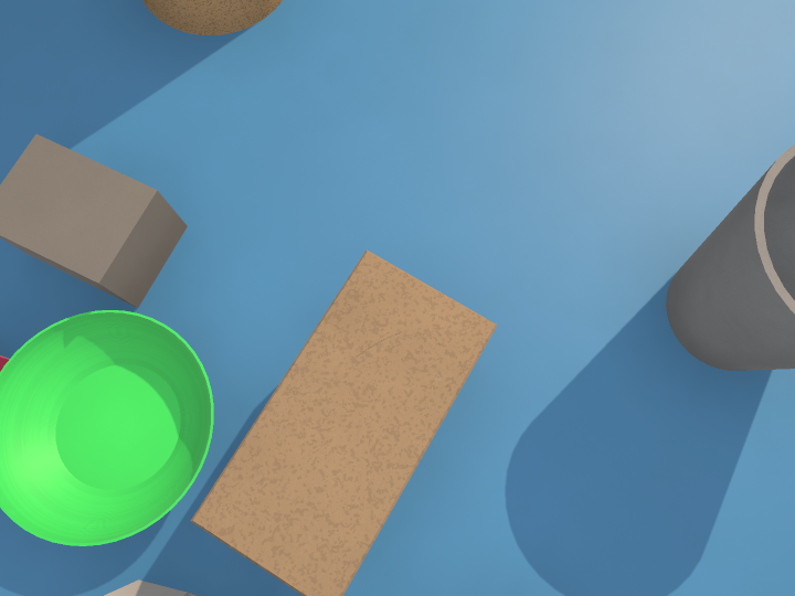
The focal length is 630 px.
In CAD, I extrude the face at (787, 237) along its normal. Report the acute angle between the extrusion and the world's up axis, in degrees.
83
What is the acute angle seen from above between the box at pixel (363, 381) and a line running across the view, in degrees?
59
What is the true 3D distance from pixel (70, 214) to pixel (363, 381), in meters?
0.14
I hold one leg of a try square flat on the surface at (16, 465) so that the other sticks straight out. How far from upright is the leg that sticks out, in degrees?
46
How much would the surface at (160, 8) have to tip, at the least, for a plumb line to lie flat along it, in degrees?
3
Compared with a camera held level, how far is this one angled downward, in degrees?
75
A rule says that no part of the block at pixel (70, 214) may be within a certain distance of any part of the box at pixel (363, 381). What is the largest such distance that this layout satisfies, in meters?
0.09
